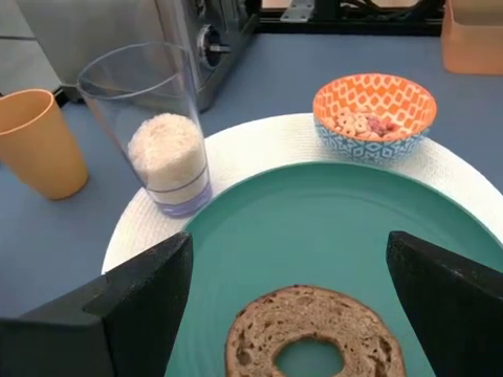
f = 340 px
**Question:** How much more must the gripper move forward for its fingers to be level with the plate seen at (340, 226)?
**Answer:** 180 mm

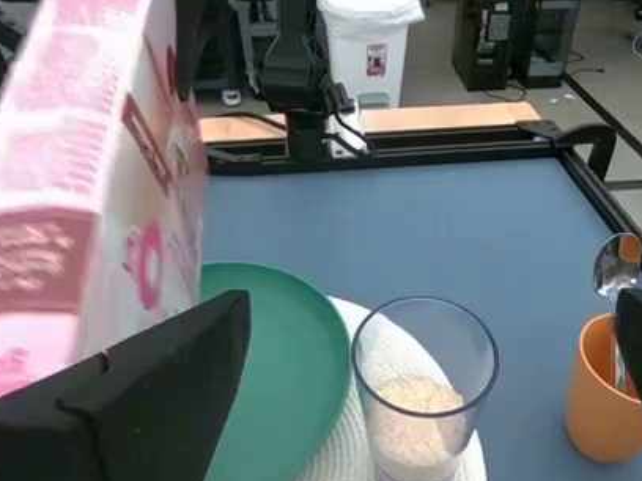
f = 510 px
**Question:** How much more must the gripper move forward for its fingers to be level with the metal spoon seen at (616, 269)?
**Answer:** 222 mm

